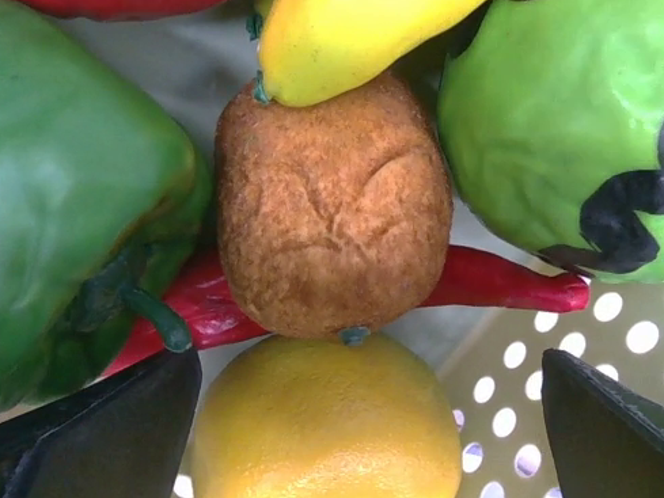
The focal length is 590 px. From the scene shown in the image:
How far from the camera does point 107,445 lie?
10.5 cm

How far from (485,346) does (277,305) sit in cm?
9.0

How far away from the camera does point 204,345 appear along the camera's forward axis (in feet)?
0.49

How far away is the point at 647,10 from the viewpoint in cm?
9.0

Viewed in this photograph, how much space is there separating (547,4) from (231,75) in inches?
3.36

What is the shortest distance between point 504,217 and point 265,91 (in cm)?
5.5

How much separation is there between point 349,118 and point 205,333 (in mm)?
65

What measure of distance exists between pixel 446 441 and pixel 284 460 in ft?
0.14

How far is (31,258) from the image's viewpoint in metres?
0.09

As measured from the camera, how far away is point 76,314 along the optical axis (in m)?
0.12

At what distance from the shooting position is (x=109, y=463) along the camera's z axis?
0.10 metres

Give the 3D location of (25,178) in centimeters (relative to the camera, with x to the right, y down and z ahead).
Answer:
(-4.5, -1.0, 9.2)

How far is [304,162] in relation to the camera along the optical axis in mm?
120

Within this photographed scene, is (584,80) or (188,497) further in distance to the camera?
(188,497)

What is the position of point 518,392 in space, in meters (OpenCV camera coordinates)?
(0.054, 0.042, 0.163)

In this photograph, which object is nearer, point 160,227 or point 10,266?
point 10,266

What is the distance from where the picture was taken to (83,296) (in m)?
0.11

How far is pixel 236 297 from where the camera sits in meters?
0.13

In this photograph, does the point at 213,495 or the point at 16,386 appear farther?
the point at 213,495

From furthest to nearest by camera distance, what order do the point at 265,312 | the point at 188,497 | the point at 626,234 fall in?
the point at 188,497
the point at 265,312
the point at 626,234

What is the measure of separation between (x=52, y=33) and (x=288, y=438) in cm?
9.4

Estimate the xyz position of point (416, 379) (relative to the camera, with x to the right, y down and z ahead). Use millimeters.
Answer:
(22, 34, 152)

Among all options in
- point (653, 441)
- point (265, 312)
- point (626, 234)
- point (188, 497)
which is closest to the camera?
point (653, 441)
